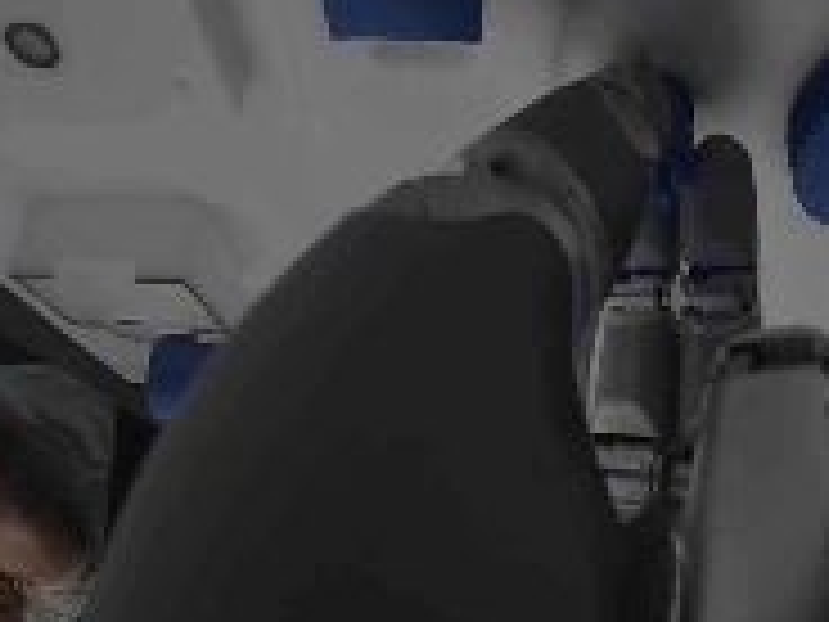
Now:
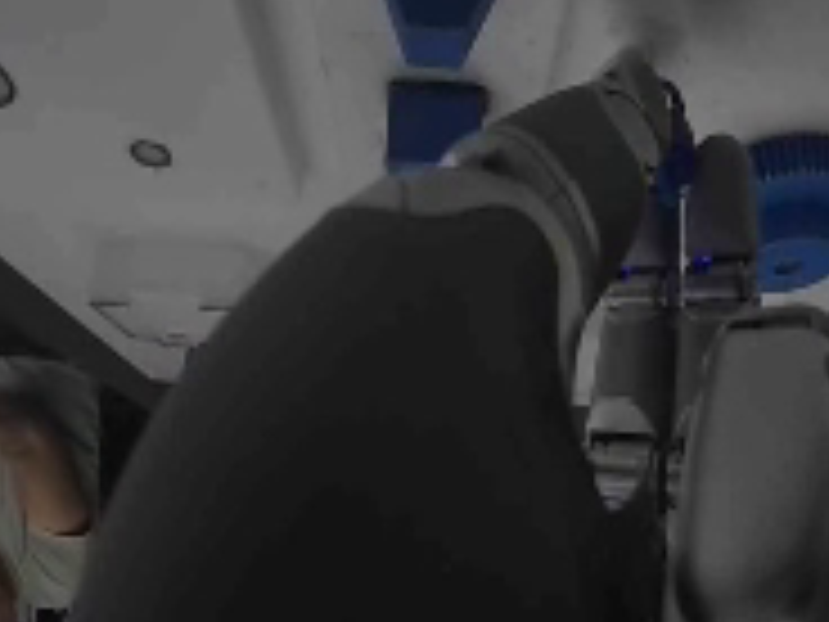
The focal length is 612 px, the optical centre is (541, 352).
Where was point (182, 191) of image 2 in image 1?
[89, 109]
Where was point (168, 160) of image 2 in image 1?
[56, 53]
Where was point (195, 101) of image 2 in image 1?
out of view
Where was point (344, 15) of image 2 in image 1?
out of view
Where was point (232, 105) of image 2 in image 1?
out of view
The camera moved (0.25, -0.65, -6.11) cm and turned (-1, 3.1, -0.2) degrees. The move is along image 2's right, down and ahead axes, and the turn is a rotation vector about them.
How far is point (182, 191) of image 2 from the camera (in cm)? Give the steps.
In image 1: (89, 109)
Lens distortion: too large to triangulate
Depth by eye ≈ 16.2 cm
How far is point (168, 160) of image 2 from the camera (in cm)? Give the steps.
In image 1: (56, 53)
Lens distortion: too large to triangulate
Depth by eye ≈ 14.8 cm
